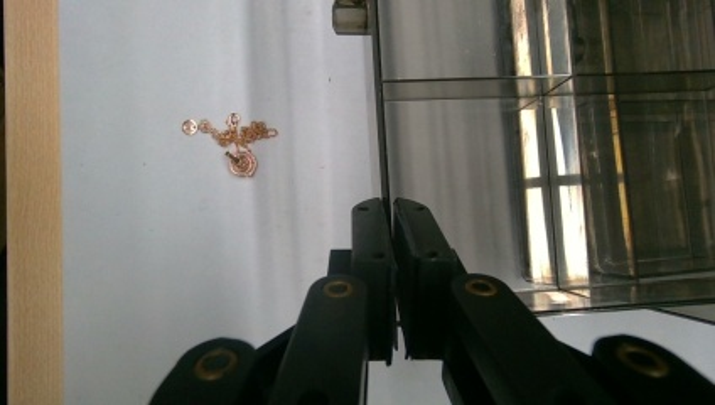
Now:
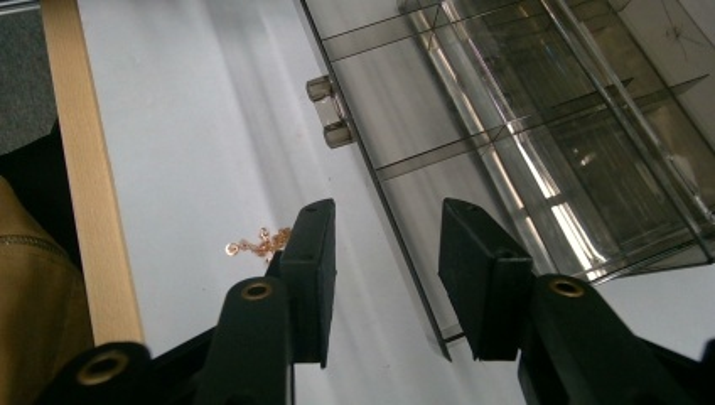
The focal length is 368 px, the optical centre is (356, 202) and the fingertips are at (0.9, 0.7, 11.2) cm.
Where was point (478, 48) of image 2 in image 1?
out of view
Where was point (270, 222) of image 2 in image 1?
[244, 109]
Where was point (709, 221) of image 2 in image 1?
out of view
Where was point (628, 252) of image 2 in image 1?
[642, 277]
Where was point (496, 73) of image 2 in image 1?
[580, 8]
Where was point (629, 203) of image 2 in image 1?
[664, 217]
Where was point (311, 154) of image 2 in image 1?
[316, 42]
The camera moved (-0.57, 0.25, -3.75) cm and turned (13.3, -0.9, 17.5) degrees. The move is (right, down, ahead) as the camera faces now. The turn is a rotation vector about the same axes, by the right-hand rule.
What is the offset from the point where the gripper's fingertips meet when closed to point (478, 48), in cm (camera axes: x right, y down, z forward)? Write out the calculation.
Same point in image 1: out of view, so can't triangulate
Depth ~ 21.4 cm
Right of the camera = (x - centre x) * depth / focal length = (478 - 356) * 21.4 / 368 = 7.1 cm
Down from the camera = (y - centre y) * depth / focal length = (48 - 202) * 21.4 / 368 = -9.0 cm
Offset = (right, down, depth) - fingertips = (7.1, -9.0, 21.4) - (0.9, 0.7, 11.2) = (6.2, -9.7, 10.2) cm
Would closing now pinch that exact spot? no
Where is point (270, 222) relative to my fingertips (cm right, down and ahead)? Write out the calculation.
Same point in image 1: (244, 109)
Lens distortion: small
Without the rotation = (244, 109) rotated by (-13.3, 0.9, -17.5) degrees = (243, 231)
Disparity in x = 243 - 270 = -27 px
Pixels from centre = 243 - 356 = -113 px
Depth = (focal length * move right - pixels from centre * move ahead) / disparity = (368 * (-0.57) - (-113) * (-3.75)) / (-27) = (-209.76 - 423.75) / (-27) = -633.51 / (-27) = 23.5 cm
Right of the camera = (x - centre x) * depth / focal length = (270 - 356) * 23.5 / 368 = -5.5 cm
Down from the camera = (y - centre y) * depth / focal length = (222 - 202) * 23.5 / 368 = 1.3 cm
Offset = (right, down, depth) - fingertips = (-5.5, 1.3, 23.5) - (0.9, 0.7, 11.2) = (-6.4, 0.6, 12.3) cm
Would closing now pinch that exact spot? no
